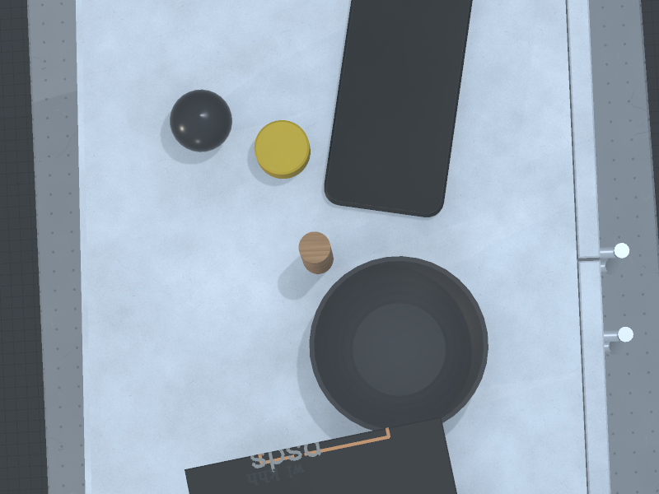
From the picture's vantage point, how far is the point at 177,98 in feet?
5.68

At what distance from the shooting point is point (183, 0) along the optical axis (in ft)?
5.71

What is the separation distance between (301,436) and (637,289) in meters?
0.59

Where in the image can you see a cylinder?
[282, 149]

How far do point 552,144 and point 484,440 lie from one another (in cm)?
19.5

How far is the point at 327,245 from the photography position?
1658 millimetres

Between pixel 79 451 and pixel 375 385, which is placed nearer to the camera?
pixel 375 385

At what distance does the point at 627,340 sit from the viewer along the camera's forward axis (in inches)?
75.03

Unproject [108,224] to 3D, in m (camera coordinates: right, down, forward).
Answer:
(-0.142, -0.015, 1.723)

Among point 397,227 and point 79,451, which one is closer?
point 397,227

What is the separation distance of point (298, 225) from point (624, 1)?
626 mm

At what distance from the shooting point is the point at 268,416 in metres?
1.70

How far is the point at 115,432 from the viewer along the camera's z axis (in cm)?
170.6

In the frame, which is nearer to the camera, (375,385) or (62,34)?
(375,385)

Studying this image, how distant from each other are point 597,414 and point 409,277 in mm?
147

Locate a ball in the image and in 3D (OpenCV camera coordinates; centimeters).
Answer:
(201, 120), at (-8.0, -7.9, 168.9)

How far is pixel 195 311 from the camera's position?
1714 mm

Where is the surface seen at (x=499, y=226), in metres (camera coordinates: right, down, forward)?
(0.108, -0.013, 1.714)

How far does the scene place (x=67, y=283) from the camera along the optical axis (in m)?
2.24
